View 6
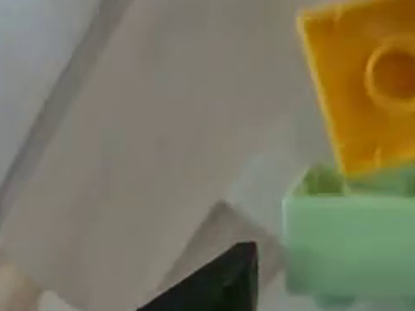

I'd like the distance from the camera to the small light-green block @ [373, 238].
about 9.5 centimeters
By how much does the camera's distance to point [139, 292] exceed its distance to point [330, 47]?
about 5.3 centimeters
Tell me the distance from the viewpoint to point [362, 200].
about 9.5 centimeters
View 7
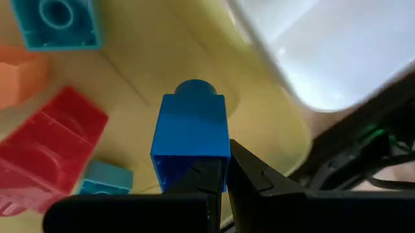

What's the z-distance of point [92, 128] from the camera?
about 12.3 centimeters
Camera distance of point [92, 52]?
about 12.5 centimeters
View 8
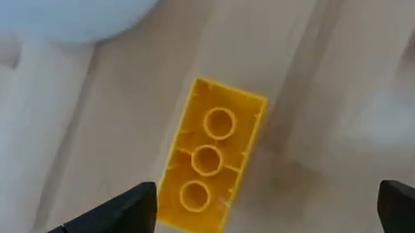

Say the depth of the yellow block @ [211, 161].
about 14.6 centimeters
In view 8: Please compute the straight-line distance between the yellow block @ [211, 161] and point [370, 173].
about 7.3 centimeters
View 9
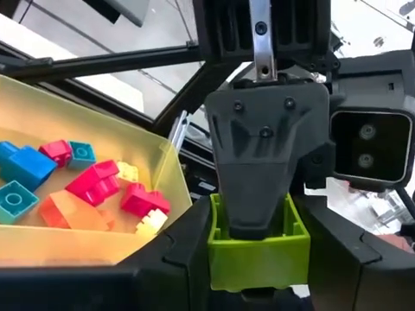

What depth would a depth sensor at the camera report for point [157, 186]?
about 45.9 centimeters
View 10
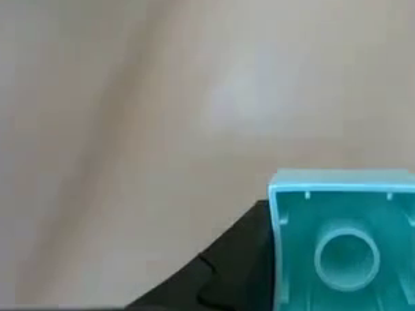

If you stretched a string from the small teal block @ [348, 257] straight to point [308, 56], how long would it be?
about 7.0 centimeters
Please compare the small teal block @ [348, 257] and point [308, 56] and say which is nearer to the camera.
the small teal block @ [348, 257]
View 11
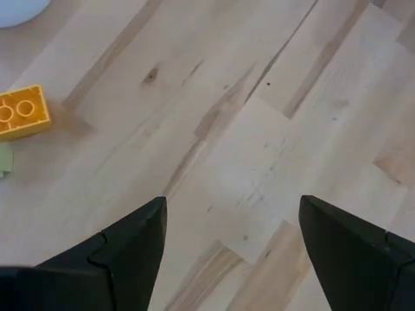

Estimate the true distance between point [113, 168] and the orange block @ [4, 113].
about 9.5 centimeters
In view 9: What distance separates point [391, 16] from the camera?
about 359.0 centimeters
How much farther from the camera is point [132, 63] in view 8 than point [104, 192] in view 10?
4.8 centimeters
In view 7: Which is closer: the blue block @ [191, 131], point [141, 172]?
the blue block @ [191, 131]
